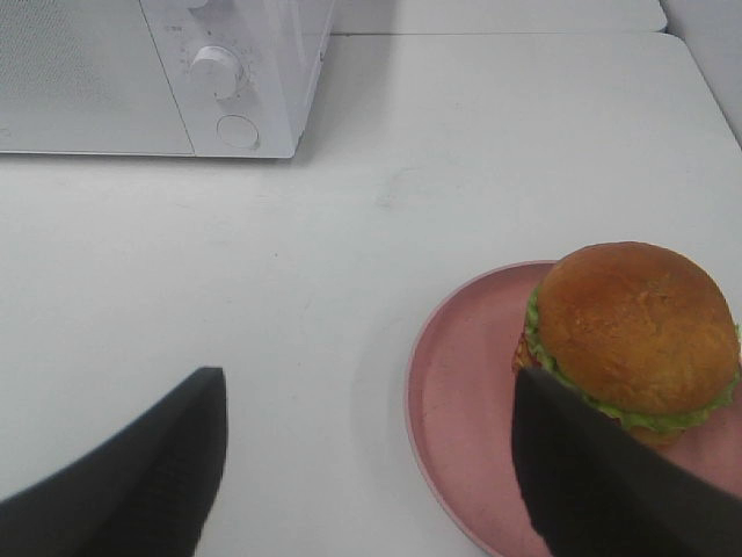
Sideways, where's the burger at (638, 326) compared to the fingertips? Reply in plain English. To be in line with the burger at (638, 326), the fingertips should slide 13.3 cm right.
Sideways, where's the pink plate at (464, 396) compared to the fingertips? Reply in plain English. To be in line with the pink plate at (464, 396), the fingertips should slide 6.5 cm right.
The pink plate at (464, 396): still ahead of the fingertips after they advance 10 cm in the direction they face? yes
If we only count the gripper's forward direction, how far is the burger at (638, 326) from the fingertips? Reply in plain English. The approach-axis offset between the TCP and the burger at (638, 326) is 15.0 cm.
